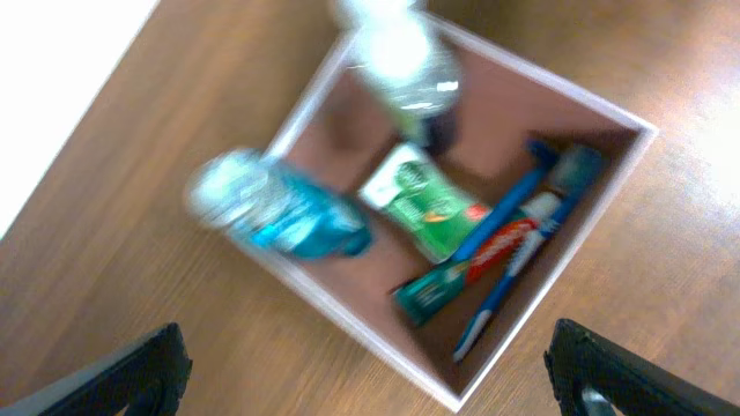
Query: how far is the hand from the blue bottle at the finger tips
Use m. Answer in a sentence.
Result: I estimate 0.098 metres.
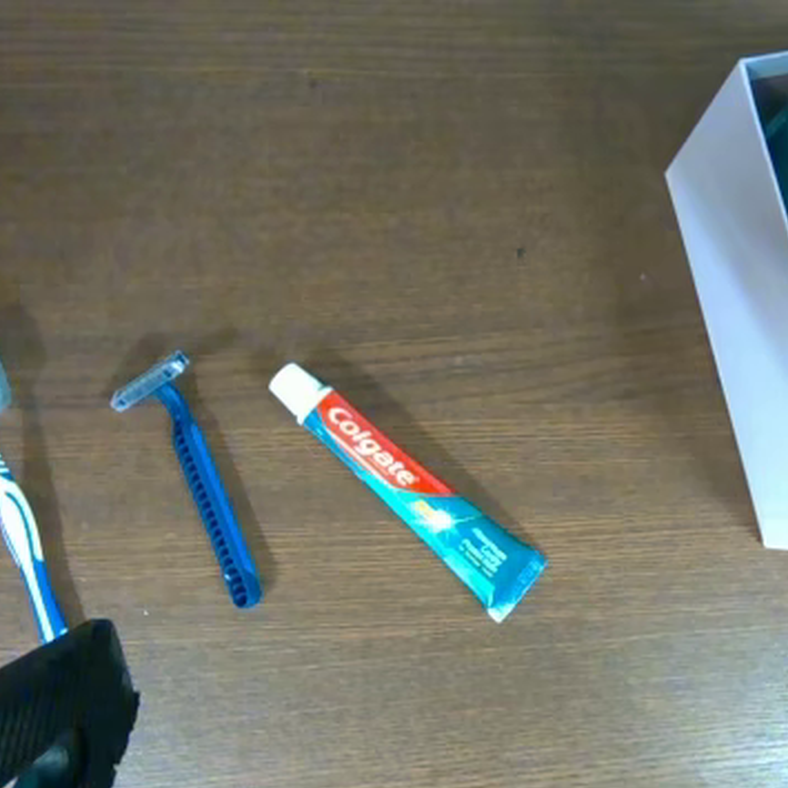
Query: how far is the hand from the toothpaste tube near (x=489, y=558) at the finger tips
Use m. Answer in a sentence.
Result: I estimate 0.222 metres.
